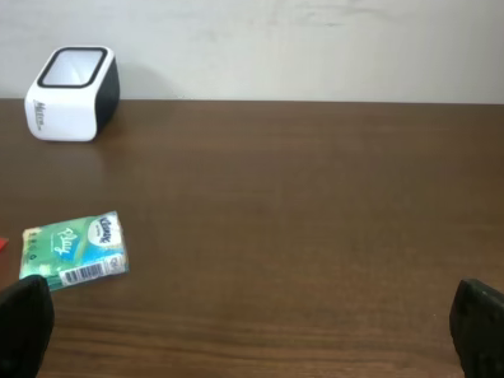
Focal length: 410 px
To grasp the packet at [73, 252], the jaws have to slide left.
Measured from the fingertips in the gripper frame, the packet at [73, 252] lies 13.5 cm to the left, 13.1 cm down and 17.8 cm forward.
